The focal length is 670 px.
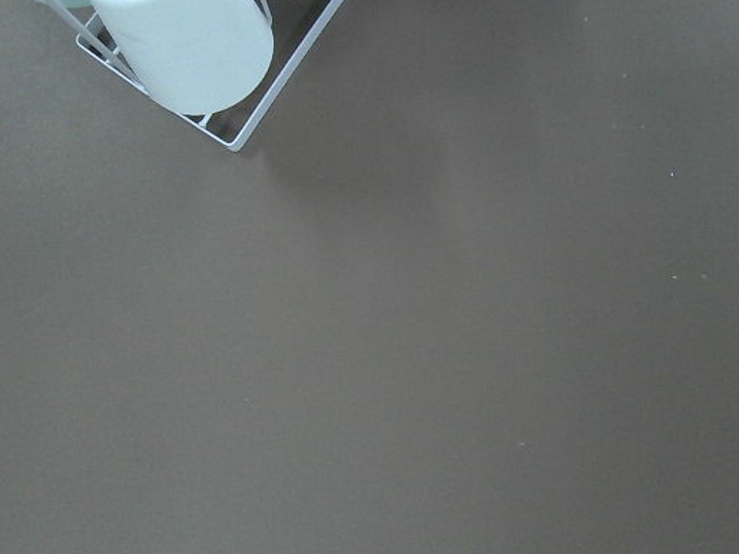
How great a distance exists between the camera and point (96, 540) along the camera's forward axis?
431mm

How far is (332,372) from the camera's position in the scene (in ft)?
1.41

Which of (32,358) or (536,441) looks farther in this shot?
(32,358)

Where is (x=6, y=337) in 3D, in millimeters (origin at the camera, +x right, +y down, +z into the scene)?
(-242, 40, 448)

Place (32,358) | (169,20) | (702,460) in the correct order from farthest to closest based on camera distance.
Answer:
(32,358), (702,460), (169,20)

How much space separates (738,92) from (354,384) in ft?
1.02

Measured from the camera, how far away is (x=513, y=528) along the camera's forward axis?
1.346 feet

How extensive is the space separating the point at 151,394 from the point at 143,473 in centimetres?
5.0

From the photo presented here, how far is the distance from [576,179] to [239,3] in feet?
0.76

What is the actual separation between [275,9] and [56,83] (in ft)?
0.53

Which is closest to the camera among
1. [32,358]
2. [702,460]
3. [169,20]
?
[169,20]

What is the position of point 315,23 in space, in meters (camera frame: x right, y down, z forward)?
(-0.036, -0.169, 0.441)

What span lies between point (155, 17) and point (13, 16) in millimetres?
244

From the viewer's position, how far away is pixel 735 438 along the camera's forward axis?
403mm

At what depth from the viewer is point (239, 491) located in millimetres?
426

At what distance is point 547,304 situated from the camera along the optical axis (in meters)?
0.42

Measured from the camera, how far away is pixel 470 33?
1.444 feet

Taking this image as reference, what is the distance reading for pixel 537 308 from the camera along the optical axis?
42.1cm

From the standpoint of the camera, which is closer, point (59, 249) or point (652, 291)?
point (652, 291)

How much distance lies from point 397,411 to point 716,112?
0.28 meters

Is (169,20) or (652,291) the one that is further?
(652,291)

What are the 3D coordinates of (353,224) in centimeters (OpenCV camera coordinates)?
(-1.1, -3.5, 43.6)

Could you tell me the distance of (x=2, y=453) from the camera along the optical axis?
1.449 ft
